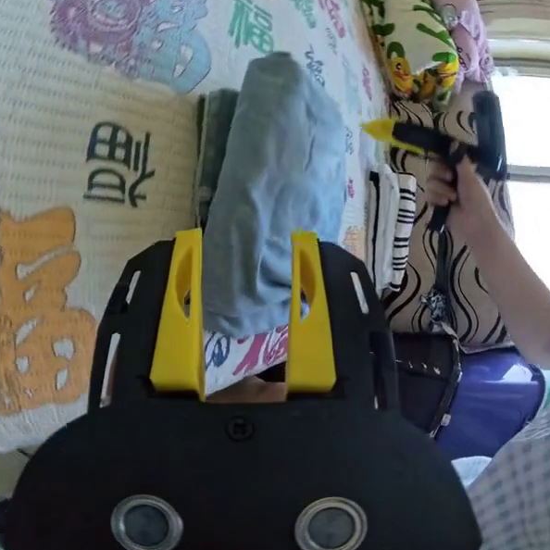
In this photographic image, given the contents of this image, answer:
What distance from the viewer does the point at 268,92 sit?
0.582 ft

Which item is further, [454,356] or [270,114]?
[454,356]

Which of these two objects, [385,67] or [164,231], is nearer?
[164,231]

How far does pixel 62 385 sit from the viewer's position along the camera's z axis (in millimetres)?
162

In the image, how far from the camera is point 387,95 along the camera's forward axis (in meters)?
0.933

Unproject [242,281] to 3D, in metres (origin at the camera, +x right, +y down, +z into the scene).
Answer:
(-0.029, 0.006, 0.227)

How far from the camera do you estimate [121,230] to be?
0.191 m

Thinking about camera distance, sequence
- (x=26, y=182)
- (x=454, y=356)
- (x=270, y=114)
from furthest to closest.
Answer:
(x=454, y=356) → (x=270, y=114) → (x=26, y=182)

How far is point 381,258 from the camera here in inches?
29.60

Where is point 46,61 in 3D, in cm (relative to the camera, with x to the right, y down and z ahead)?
(-16.8, -14.9, 9.7)

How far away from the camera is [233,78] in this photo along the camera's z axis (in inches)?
9.67

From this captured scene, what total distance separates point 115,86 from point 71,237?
0.130 m

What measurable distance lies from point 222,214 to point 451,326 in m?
1.154

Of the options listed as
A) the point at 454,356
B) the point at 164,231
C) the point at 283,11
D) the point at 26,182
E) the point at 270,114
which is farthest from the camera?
the point at 454,356

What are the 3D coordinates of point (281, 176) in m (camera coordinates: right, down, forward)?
(0.006, -0.084, 0.211)

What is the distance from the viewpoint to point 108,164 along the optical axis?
0.167 meters

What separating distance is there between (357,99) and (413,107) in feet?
2.002

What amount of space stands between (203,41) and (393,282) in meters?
0.776

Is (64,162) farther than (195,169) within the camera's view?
No

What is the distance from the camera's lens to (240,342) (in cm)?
33.9

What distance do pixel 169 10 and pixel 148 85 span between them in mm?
98

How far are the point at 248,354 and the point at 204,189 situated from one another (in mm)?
238

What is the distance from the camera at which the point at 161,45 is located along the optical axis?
0.164m
